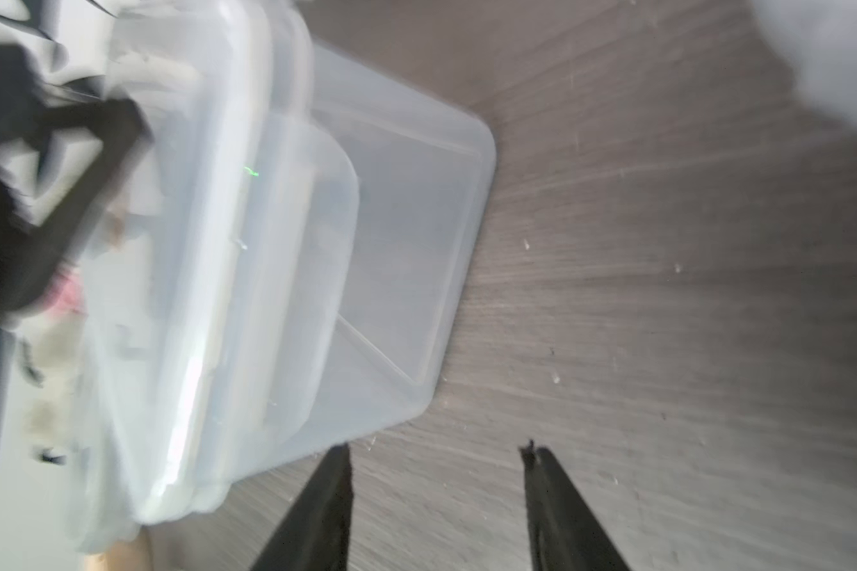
As viewed from the wrist camera, by how much is the lid at (x=214, y=262) above or below the gripper's line, in centimeters? Round it. Count up as positive. 3
How far do I shift left or right to line up with the lid at (x=214, y=262), in centimeters? Round it. Positive means right. -6
would 7 centimeters of forward travel leave the gripper short of the lid at (x=214, y=262)
Return a boolean. false
